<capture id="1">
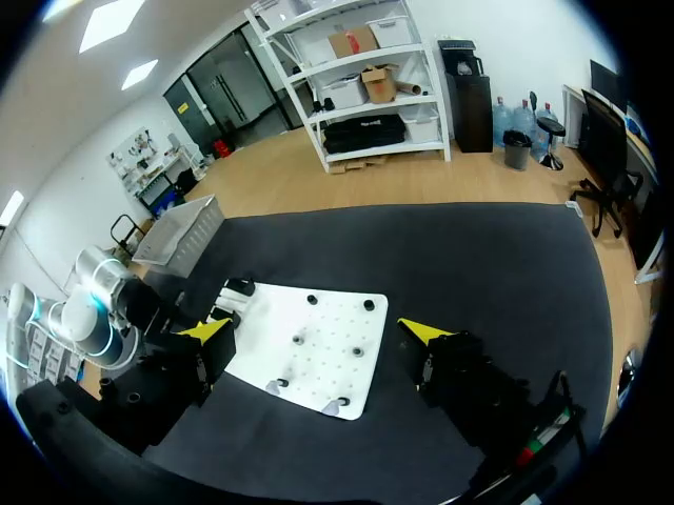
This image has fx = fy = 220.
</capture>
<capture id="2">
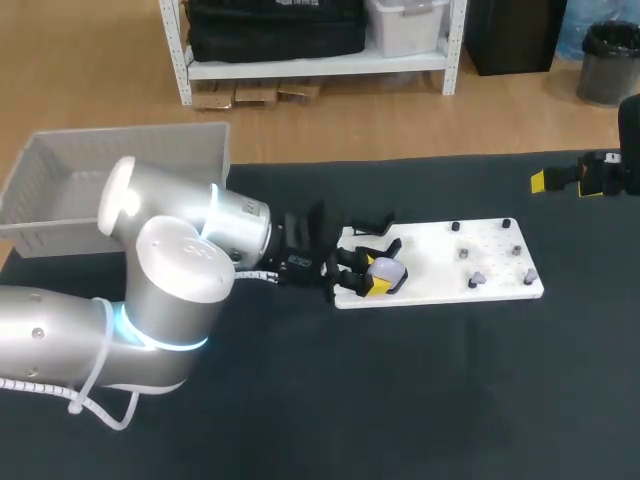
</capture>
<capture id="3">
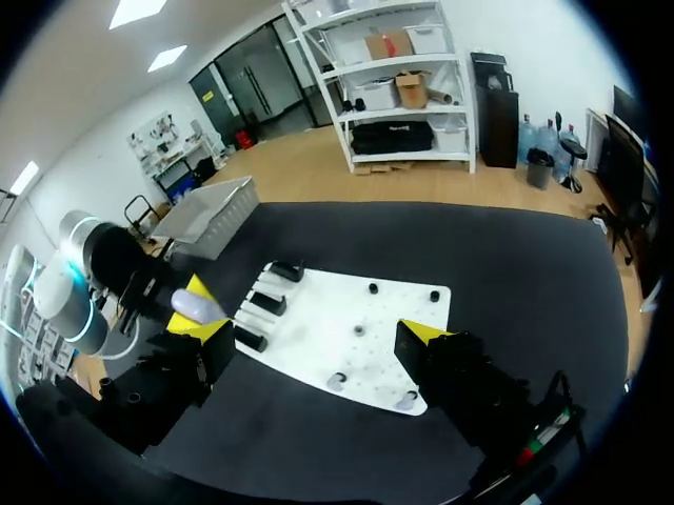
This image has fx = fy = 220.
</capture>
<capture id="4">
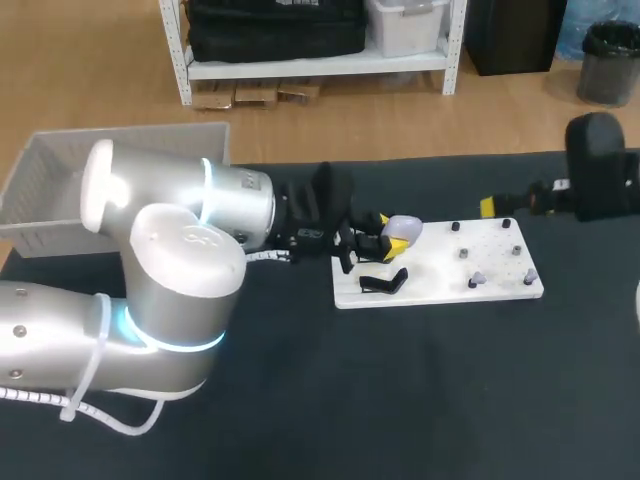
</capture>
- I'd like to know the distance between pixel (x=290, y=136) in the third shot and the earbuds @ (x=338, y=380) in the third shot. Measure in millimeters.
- approx 4370 mm
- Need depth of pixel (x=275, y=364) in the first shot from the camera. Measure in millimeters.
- It's about 258 mm away.
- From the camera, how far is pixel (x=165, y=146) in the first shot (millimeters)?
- About 3536 mm from the camera.
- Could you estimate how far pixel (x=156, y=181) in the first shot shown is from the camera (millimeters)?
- I'd say 3326 mm.
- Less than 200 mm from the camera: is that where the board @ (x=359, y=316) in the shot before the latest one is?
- No.
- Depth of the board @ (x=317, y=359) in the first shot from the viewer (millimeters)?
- Approximately 246 mm.
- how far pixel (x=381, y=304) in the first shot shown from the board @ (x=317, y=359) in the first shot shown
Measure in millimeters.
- About 104 mm.
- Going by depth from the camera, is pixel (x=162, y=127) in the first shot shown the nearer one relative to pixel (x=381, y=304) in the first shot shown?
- No.
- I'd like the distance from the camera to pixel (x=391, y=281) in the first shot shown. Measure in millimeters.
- Roughly 286 mm.
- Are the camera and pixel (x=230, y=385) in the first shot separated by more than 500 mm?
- No.
